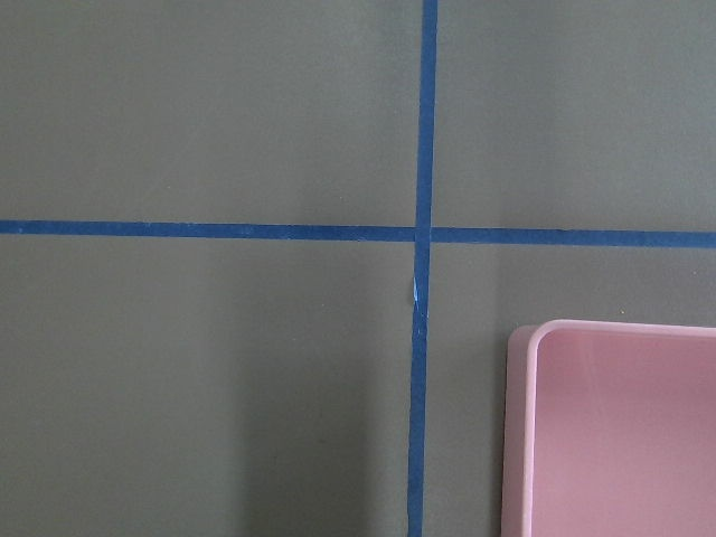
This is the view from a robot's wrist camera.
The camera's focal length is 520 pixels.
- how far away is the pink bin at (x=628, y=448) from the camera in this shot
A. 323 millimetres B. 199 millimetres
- A.
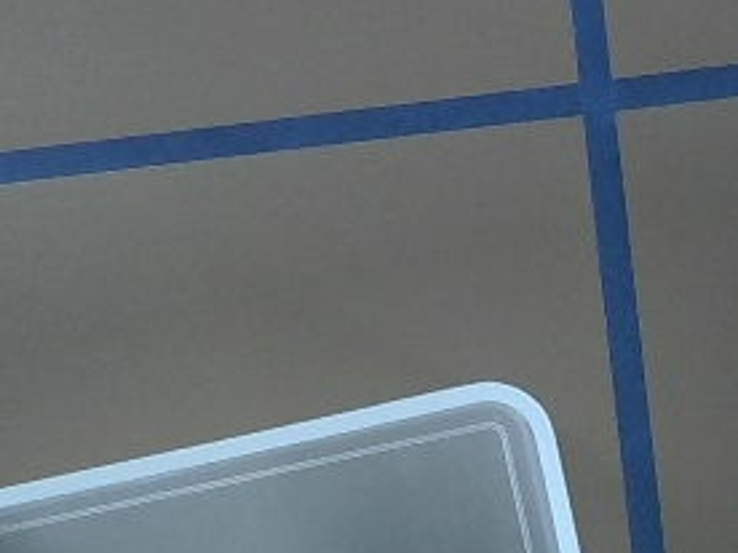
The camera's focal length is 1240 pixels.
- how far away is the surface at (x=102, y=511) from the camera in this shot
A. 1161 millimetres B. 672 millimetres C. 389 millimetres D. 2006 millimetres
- C.
